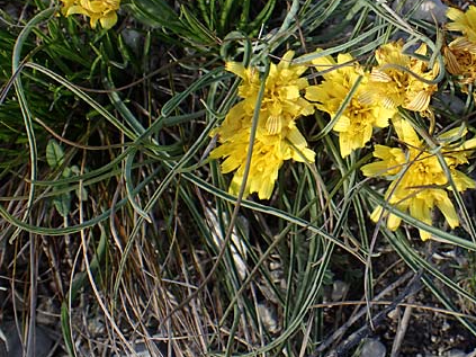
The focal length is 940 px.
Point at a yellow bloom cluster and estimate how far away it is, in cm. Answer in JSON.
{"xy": [352, 124], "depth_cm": 30.5}
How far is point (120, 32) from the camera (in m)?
0.337
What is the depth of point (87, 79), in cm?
33.0
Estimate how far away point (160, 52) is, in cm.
35.1
